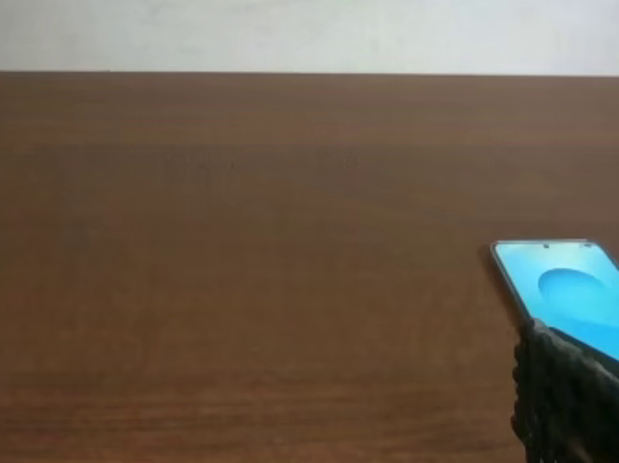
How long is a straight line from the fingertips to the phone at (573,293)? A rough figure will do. 31 centimeters
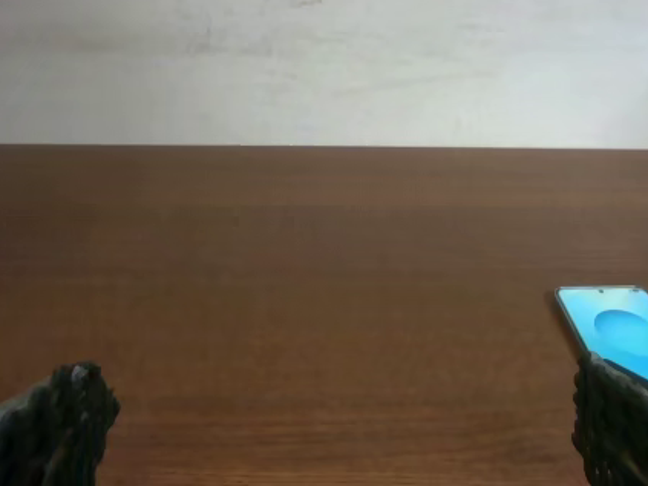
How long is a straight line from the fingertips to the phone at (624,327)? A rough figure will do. 31 centimeters
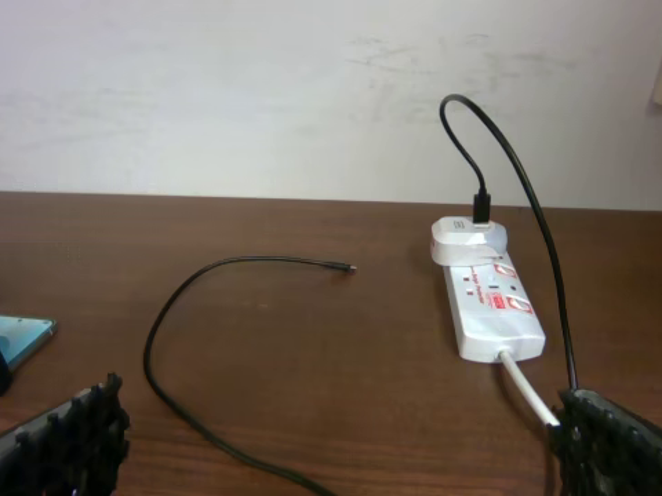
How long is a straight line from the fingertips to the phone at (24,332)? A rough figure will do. 38 centimeters
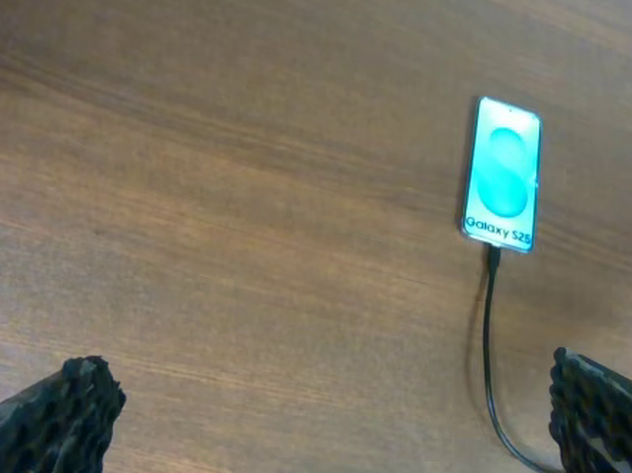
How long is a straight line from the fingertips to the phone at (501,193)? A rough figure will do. 37 centimeters
